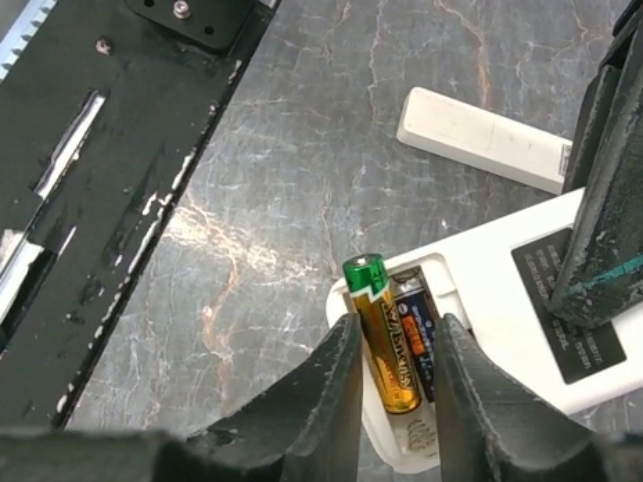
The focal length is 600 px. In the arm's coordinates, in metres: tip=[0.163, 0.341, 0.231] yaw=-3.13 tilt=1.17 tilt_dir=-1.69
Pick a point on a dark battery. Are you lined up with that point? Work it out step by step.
Dark battery: at (409, 288)
Spot straight below the gripper: (397, 324)
Gap right in the picture ≈ 0.003 m
Gap up in the picture ≈ 0.010 m
Picture right, in the arm's axes = (cos(yaw), sin(yaw)) = (cos(-3.13), sin(-3.13)) = (-1.000, -0.012)
Picture up, in the arm's axes = (-sin(yaw), cos(yaw)) = (0.012, -1.000)
Move = gap right × picture right + gap up × picture up = 0.003 × (-1.000, -0.012) + 0.010 × (0.012, -1.000) = (-0.003, -0.010) m
Target = tip + move = (0.163, 0.341) + (-0.003, -0.010) = (0.160, 0.331) m
Distance to move = √((-0.003)² + (-0.010)²) = 0.010 m
Lined up (within 0.02 m)? 0.010 < 0.02, so yes
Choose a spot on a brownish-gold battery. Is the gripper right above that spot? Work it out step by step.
Brownish-gold battery: at (365, 272)
Spot straight below the gripper: (397, 324)
Gap right in the picture ≈ -0.010 m
Gap up in the picture ≈ 0.012 m
Picture right, in the arm's axes = (cos(yaw), sin(yaw)) = (cos(-3.13), sin(-3.13)) = (-1.000, -0.012)
Picture up, in the arm's axes = (-sin(yaw), cos(yaw)) = (0.012, -1.000)
Move = gap right × picture right + gap up × picture up = -0.010 × (-1.000, -0.012) + 0.012 × (0.012, -1.000) = (0.010, -0.012) m
Target = tip + move = (0.163, 0.341) + (0.010, -0.012) = (0.173, 0.329) m
Distance to move = √(0.010² + (-0.012)²) = 0.016 m
Lined up (within 0.02 m)? 0.016 < 0.02, so yes
